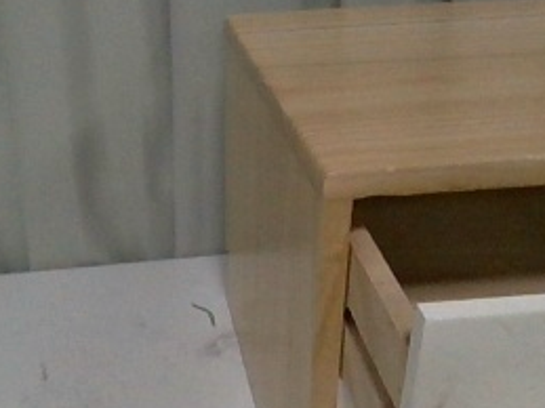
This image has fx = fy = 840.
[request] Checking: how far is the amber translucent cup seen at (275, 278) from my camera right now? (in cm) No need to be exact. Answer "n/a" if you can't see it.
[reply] n/a
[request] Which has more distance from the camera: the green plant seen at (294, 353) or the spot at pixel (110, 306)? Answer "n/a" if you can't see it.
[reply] n/a
